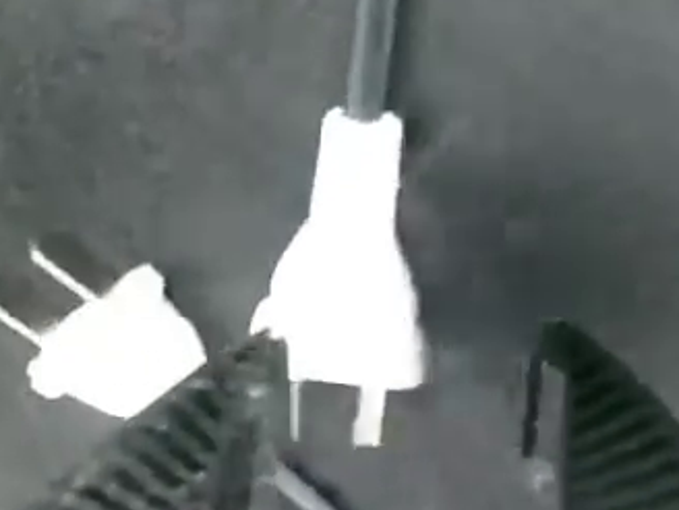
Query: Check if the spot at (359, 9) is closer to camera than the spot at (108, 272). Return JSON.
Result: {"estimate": true}
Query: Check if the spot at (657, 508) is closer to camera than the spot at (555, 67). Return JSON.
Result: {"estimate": true}
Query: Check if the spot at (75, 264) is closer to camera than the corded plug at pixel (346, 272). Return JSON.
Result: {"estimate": false}
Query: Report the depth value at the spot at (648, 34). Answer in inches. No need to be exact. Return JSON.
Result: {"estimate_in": 4}
